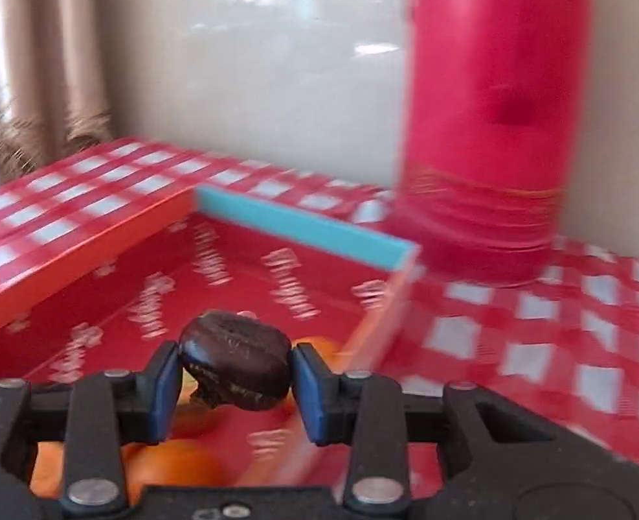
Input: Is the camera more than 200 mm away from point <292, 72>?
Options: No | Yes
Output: Yes
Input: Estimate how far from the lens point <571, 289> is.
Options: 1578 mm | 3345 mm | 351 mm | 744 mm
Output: 351 mm
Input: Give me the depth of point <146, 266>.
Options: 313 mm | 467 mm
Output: 313 mm
